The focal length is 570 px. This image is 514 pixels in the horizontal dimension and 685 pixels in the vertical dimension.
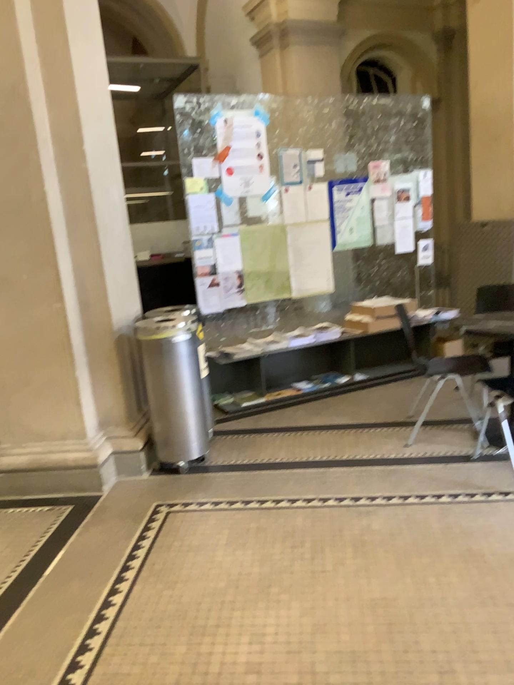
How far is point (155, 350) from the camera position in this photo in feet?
10.5

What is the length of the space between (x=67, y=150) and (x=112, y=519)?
2005 millimetres

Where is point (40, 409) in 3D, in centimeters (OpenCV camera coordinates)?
(-126, 40, 328)

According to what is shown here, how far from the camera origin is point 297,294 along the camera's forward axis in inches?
192

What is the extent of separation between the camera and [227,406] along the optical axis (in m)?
4.41

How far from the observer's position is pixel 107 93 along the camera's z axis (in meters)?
3.52

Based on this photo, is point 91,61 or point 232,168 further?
point 232,168

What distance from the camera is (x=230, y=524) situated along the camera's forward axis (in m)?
2.73

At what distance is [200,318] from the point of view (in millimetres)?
4578

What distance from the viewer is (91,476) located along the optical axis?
3.24 metres

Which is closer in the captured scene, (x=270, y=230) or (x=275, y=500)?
(x=275, y=500)

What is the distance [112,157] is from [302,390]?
2285 millimetres

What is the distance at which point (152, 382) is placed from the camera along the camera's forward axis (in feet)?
10.8

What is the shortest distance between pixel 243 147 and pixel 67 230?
1.87m

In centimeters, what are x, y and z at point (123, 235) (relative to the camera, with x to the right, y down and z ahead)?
(-84, -66, 356)

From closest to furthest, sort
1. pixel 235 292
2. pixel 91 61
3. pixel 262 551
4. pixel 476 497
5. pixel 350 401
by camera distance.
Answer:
pixel 262 551
pixel 476 497
pixel 91 61
pixel 350 401
pixel 235 292

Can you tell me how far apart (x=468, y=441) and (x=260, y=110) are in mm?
2945

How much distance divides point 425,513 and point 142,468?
166cm

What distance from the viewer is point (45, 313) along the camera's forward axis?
3.16 meters

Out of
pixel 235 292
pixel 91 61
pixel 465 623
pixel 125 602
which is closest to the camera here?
pixel 465 623

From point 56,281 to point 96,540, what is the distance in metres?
1.39

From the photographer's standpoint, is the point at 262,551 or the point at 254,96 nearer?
the point at 262,551

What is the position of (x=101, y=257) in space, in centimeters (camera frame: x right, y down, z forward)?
(-91, -49, 331)
